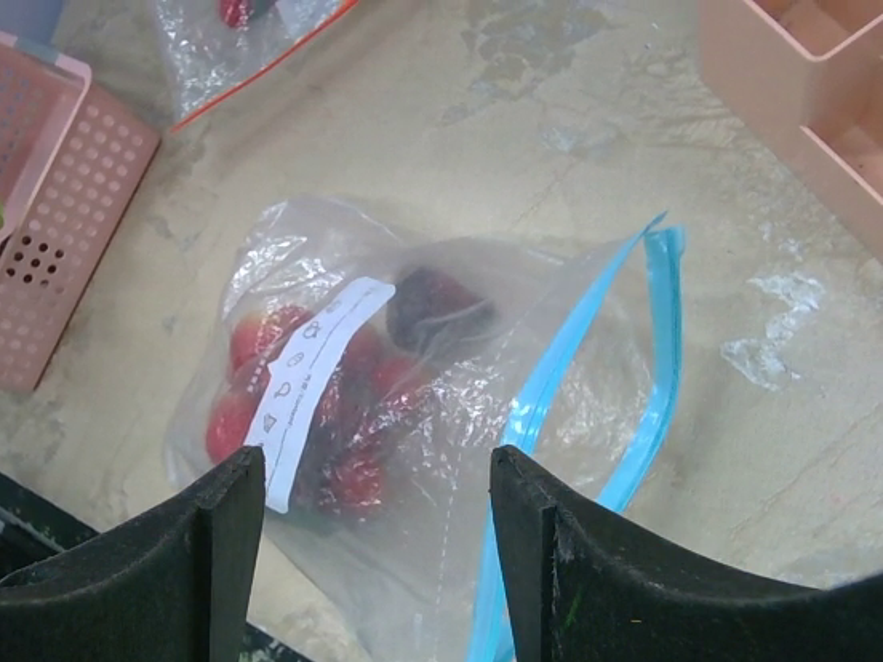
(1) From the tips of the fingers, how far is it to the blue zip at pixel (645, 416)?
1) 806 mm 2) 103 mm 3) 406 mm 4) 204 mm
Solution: 4
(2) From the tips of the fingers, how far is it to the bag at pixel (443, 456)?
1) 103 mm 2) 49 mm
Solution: 1
